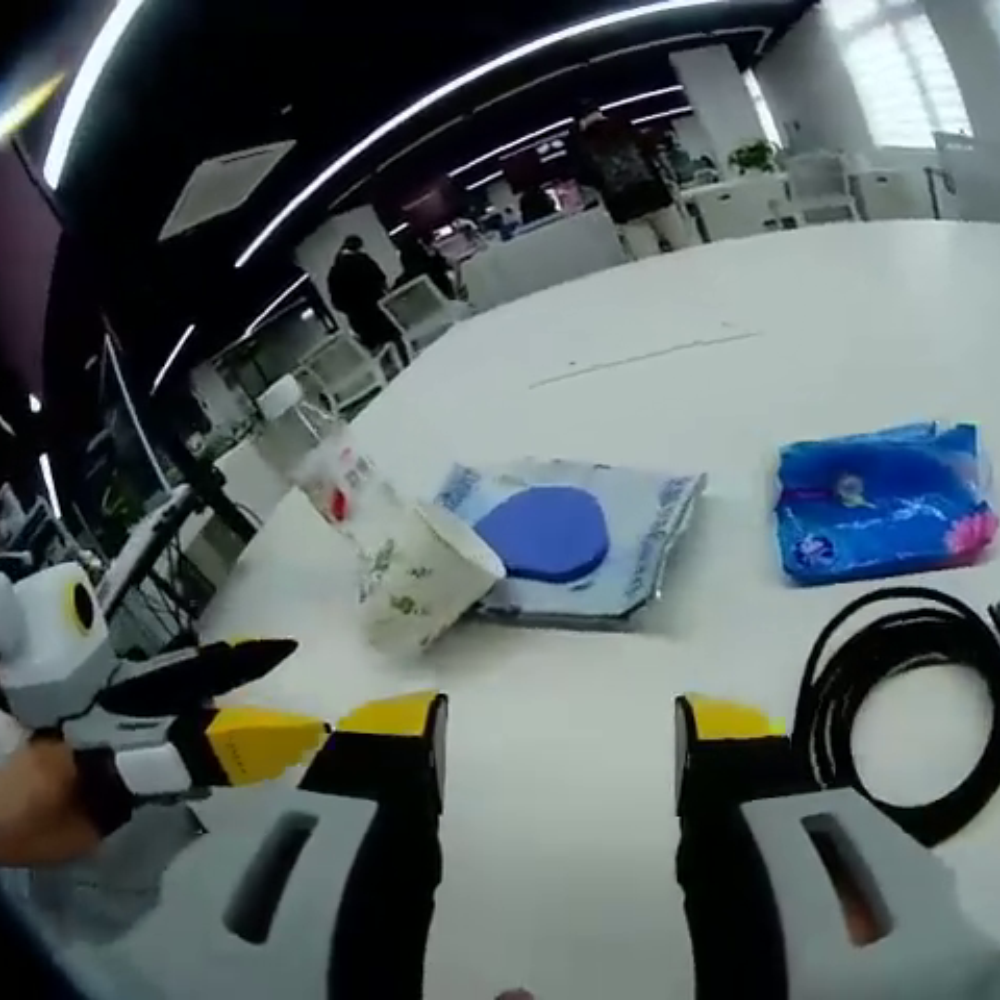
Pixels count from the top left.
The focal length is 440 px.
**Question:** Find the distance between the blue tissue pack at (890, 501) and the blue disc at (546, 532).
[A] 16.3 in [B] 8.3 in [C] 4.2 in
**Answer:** [B] 8.3 in

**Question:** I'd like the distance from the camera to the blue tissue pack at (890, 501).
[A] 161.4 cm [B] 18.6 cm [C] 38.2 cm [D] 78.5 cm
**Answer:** [B] 18.6 cm

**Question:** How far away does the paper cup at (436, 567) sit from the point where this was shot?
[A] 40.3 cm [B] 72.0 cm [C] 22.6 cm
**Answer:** [C] 22.6 cm

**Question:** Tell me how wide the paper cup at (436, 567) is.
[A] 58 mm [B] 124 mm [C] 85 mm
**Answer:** [A] 58 mm

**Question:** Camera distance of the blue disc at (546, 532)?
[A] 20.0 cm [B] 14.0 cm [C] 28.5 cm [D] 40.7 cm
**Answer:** [C] 28.5 cm

